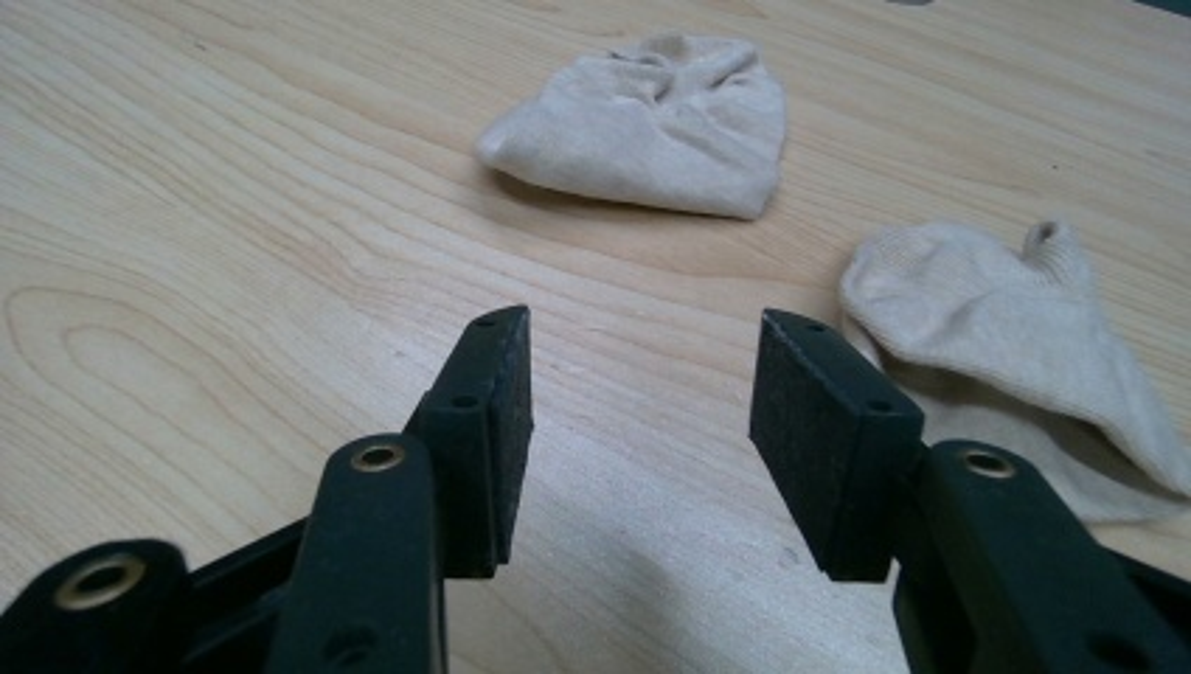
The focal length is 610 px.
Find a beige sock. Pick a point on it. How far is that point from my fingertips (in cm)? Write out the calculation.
Where the fingertips would meet: pixel (642, 372), depth ≈ 11.2 cm
Beige sock: pixel (981, 324), depth ≈ 14.6 cm
Forward = object depth - fingertip depth = 14.6 - 11.2 = 3.4 cm
Right of the fingertips ≈ 8.4 cm
Down from the fingertips ≈ -0.9 cm
Total distance = sqrt(forward^2 + right^2 + down^2) = sqrt(3.4^2 + 8.4^2 + (-0.9)^2) = 9.1 cm
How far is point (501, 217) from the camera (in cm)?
18.9
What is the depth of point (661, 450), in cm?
14.7
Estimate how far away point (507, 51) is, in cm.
24.8
